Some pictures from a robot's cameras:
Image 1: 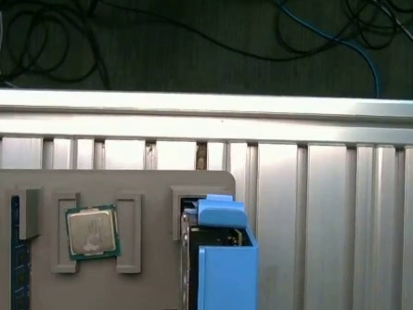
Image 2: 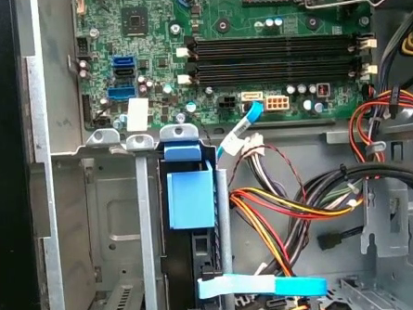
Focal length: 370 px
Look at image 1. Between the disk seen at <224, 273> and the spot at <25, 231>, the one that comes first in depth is the disk seen at <224, 273>.
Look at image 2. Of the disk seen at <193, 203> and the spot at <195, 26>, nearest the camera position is the disk seen at <193, 203>.
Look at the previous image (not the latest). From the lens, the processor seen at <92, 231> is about 25.8 cm away.
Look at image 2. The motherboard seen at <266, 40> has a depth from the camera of 30.8 cm.
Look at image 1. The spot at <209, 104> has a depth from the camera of 29.3 cm.
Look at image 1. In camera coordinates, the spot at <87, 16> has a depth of 115.5 cm.
